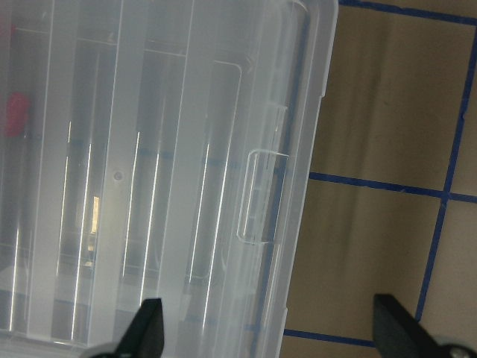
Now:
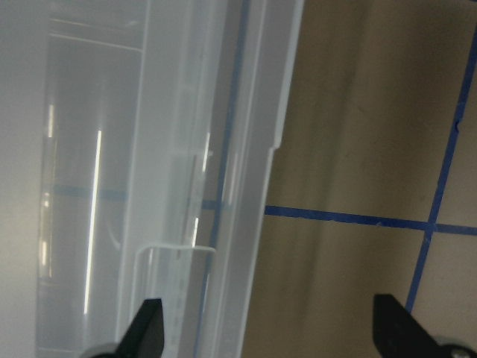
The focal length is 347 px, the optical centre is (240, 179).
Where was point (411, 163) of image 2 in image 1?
[427, 144]
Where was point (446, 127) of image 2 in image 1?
[453, 117]
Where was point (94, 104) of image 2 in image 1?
[203, 99]
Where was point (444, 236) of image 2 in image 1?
[457, 203]
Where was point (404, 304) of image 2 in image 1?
[426, 258]
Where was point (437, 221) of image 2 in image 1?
[451, 191]
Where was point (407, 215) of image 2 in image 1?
[425, 184]
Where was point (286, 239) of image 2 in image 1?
[330, 200]
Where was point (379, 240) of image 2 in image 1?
[403, 204]
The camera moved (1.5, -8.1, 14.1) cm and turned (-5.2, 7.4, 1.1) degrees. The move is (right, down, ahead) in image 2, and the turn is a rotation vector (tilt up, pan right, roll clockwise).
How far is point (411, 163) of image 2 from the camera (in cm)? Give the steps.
Match in image 1: (427, 144)
Lens distortion: small
Without the rotation = (427, 144) rotated by (5.2, -7.4, -1.1) degrees = (374, 112)
Shift in y = 112 - 163 = -51 px
Pixels from centre = 112 - 179 = -67 px
Depth = (focal length * move down - pixels from centre * move ahead) / shift = (347 * (-8.1) - (-67) * 14.1) / (-51) = (-2810.7 - (-944.7)) / (-51) = -1866 / (-51) = 36.6 cm
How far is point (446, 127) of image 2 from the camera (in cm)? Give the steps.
Match in image 1: (453, 117)
Lens distortion: small
Without the rotation = (453, 117) rotated by (5.2, -7.4, -1.1) degrees = (398, 86)
Shift in x = 398 - 446 = -48 px
Pixels from centre = 398 - 240 = 158 px
Depth = (focal length * move right - pixels from centre * move ahead) / shift = (347 * 1.5 - 158 * 14.1) / (-48) = (520.5 - 2227.8) / (-48) = -1707.3 / (-48) = 35.6 cm
